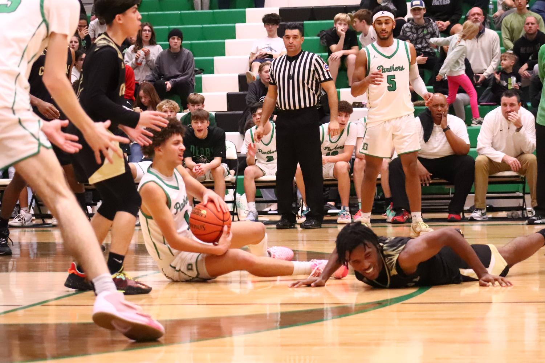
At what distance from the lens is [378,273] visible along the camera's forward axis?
7.64 m

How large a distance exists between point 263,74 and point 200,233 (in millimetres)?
11337

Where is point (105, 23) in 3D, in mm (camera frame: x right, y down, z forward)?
(-989, -938, 8122)

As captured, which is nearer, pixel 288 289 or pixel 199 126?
pixel 288 289

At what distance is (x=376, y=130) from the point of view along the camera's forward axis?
13.0m

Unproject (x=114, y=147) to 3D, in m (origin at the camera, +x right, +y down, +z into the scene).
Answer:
(-0.67, -0.15, 5.84)

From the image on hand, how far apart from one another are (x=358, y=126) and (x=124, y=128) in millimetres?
10665

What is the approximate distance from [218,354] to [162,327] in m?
0.46

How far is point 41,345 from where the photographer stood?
18.4ft

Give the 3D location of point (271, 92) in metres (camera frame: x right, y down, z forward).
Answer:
(-0.01, -0.98, 15.14)

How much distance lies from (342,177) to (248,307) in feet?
32.8

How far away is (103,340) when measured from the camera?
5730mm

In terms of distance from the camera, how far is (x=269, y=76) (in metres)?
15.4

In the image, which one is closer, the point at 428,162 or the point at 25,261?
the point at 25,261

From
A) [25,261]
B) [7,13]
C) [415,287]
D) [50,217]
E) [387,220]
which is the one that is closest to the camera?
[7,13]

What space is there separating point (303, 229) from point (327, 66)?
1.85 meters

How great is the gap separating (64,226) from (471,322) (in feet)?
6.00

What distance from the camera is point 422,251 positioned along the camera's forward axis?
7.37m

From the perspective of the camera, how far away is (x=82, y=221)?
5.44 metres

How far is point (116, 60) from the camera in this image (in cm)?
756

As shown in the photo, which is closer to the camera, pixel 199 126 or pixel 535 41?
pixel 199 126

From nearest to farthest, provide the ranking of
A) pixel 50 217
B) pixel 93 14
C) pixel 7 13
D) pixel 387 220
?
1. pixel 7 13
2. pixel 387 220
3. pixel 50 217
4. pixel 93 14

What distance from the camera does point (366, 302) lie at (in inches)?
281
